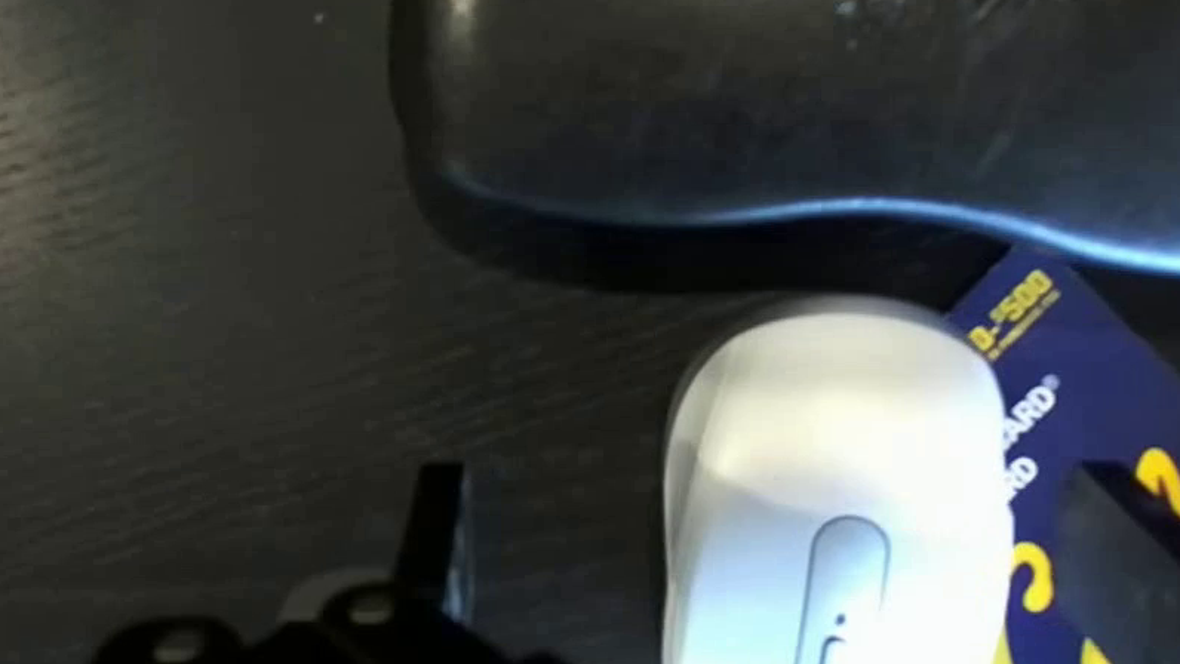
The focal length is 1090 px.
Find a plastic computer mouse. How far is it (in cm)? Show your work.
Location: (839, 525)
Opposite edges: (666, 525), (1011, 525)
Size in the image = 1011 - 666 = 345 px
True size ≈ 6.0 cm
Depth = focal length · true size / size in the image = 1090 · 6.0 / 345 = 19.0 cm
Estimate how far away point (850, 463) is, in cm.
18.5
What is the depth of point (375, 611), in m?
0.114
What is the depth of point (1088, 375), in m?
0.211
